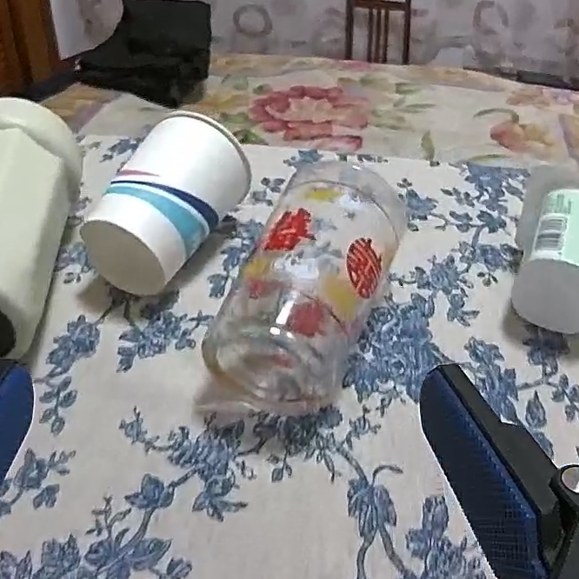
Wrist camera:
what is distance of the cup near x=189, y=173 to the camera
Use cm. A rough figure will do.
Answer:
Around 27 cm.
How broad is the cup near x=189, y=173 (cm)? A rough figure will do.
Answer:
Just about 6 cm.
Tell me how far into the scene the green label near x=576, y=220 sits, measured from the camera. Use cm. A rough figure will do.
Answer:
Roughly 22 cm.
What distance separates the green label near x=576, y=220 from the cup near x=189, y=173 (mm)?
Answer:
Roughly 195 mm.
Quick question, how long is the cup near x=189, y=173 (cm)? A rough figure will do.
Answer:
Around 10 cm long.
